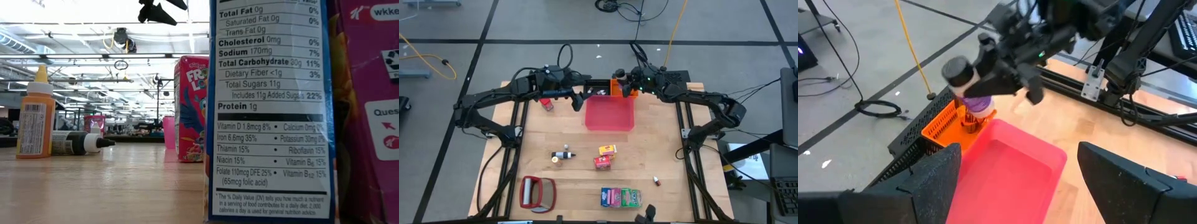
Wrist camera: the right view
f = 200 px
Say how much deeper the orange basket near (943, 123) sits than the purple-labelled jar near (976, 102). Roughly is fine. Spell it out.
Answer:
one hundred forty-six millimetres
What is the distance between the camera and pixel (1044, 125)? Roughly is fine. Spell it out.
Answer:
five hundred fifty-four millimetres
Who's closer to the camera, pixel (928, 128) or pixel (907, 56)?
Answer:
pixel (928, 128)
Is pixel (990, 197) nearer to the point the photo was taken from than pixel (1065, 121)? Yes or no?
Answer:
yes
Given pixel (1163, 116) and pixel (896, 25), return the one closer to the camera.
Answer:
pixel (1163, 116)
